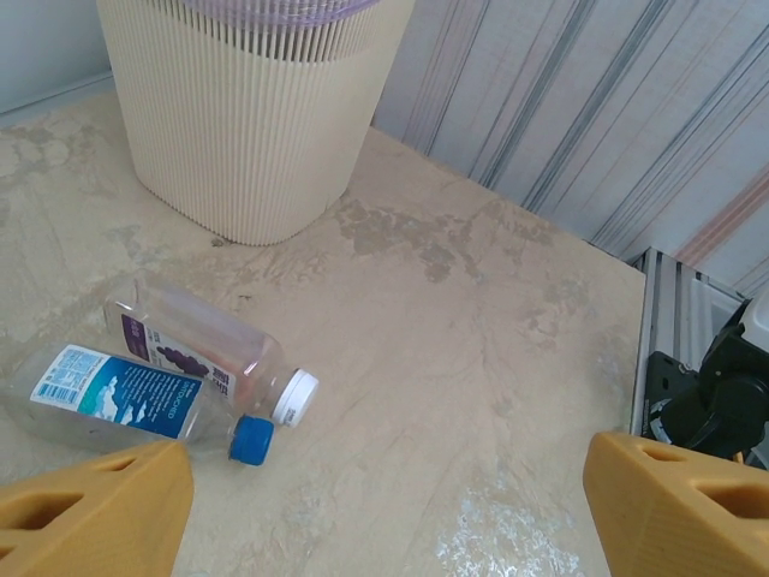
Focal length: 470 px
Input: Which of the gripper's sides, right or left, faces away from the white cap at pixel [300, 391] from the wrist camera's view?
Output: Right
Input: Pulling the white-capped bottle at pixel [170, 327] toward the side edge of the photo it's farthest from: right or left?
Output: Right
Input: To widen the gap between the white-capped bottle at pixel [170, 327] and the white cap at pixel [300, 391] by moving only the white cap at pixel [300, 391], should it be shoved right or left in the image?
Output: Right
